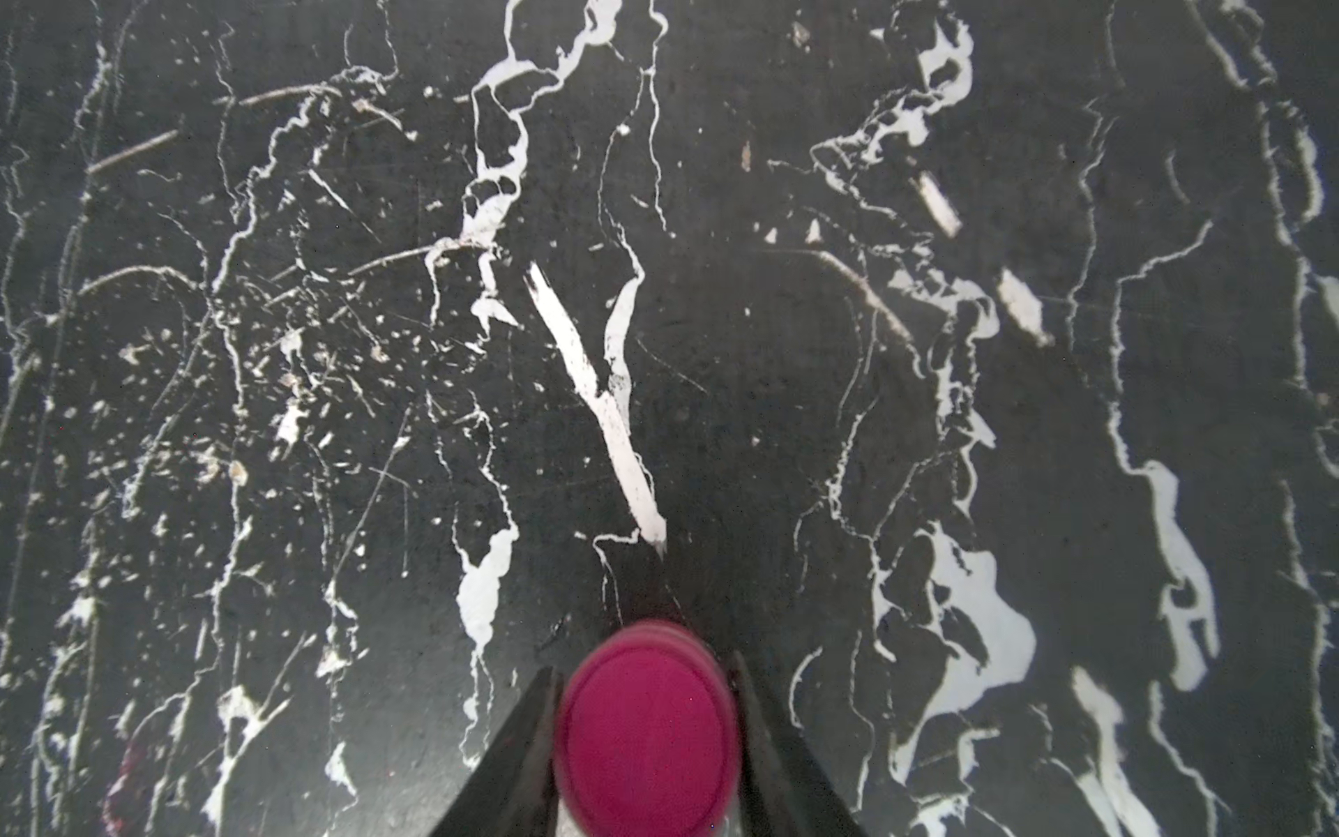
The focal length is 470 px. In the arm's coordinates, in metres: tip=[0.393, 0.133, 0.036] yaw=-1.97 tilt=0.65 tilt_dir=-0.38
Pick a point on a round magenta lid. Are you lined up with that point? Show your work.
Round magenta lid: at (649, 731)
Going straight down, the gripper lands at: (653, 691)
Error right in the picture: about -0.001 m
Error up in the picture: about -0.001 m
Picture right, in the arm's axes = (cos(yaw), sin(yaw)) = (cos(-1.97), sin(-1.97)) = (-0.389, -0.921)
Picture up, in the arm's axes = (-sin(yaw), cos(yaw)) = (0.921, -0.389)
Move = error right * picture right + error up * picture up = -0.001 * (-0.389, -0.921) + (-0.001) * (0.921, -0.389) = (-0.001, 0.001) m
Goal = tip + move = (0.393, 0.133) + (-0.001, 0.001) = (0.392, 0.134) m
Distance to move = sqrt((-0.001)^2 + 0.001^2) = 0.001 m
Lined up (within 0.02 m)? 0.001 < 0.02, so yes
